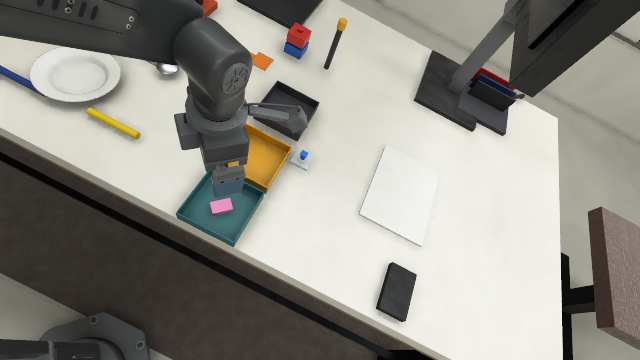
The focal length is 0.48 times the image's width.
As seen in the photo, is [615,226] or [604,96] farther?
[604,96]

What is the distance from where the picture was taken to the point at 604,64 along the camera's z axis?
2217 mm

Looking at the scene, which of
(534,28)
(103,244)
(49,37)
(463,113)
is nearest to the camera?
(49,37)

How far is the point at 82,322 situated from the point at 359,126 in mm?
1102

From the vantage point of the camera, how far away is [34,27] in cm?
20.4

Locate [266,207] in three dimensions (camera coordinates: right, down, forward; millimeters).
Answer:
(-112, 57, 656)

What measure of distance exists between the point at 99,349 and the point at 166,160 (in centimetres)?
70.7

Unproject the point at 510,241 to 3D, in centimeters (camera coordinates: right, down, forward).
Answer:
(47.6, 15.4, 78.6)

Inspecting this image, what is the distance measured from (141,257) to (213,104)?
1125 mm

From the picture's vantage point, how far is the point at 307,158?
727mm

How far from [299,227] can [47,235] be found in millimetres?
1096

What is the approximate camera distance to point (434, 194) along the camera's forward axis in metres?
0.78

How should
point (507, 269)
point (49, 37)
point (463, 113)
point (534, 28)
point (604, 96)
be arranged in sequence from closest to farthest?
point (49, 37), point (534, 28), point (507, 269), point (463, 113), point (604, 96)

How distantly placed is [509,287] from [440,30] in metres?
2.31

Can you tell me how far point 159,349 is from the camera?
1095 mm

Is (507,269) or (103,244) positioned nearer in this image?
(507,269)

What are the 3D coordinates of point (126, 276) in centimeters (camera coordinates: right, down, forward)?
(-72.0, 35.9, 116.9)

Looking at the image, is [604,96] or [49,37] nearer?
[49,37]

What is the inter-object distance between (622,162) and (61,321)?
11.366ft

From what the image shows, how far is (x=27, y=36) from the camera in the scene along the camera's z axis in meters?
0.20

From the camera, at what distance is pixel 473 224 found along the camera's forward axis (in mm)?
779

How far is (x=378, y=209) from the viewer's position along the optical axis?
717 mm

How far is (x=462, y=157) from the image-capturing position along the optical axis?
87.8 cm
